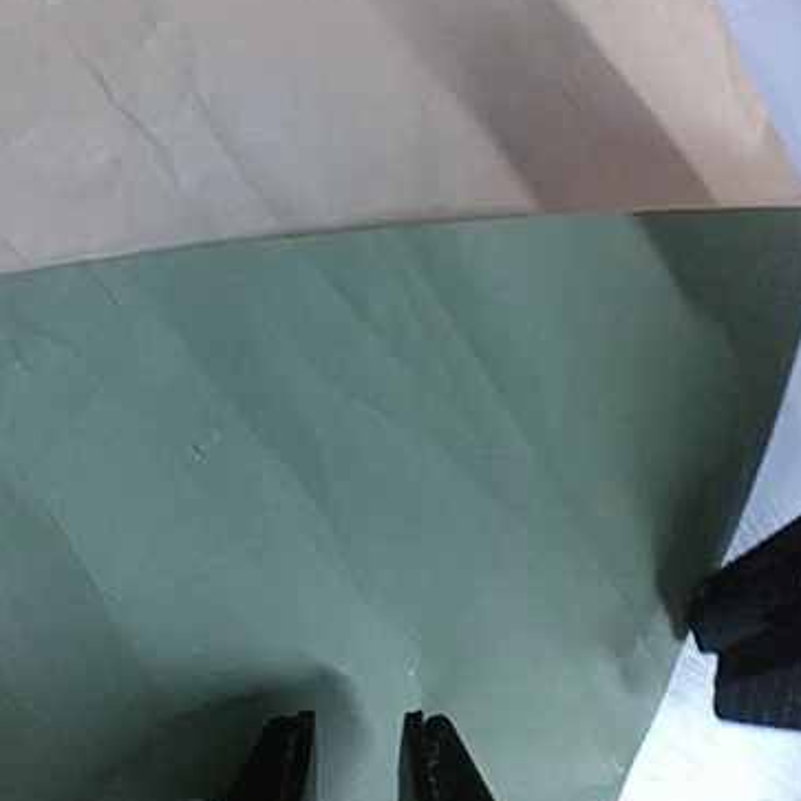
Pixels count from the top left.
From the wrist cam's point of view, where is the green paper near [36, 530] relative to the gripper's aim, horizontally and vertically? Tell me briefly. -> The offset is 0.039 metres left and 0.034 metres up.
